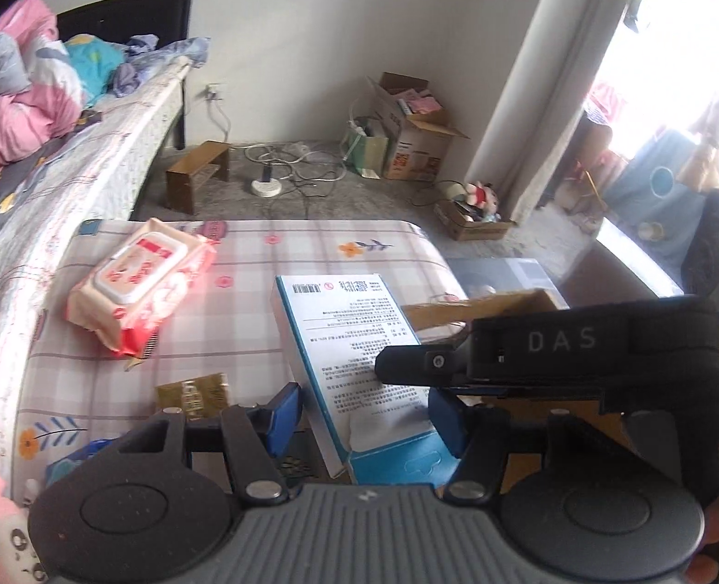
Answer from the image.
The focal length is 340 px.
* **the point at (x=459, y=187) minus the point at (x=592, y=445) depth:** 1.32 m
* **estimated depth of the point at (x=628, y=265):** 0.88 m
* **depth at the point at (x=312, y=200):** 1.35 m
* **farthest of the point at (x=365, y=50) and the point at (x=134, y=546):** the point at (x=365, y=50)
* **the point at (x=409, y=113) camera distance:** 1.37 m
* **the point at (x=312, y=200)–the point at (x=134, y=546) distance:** 1.39 m
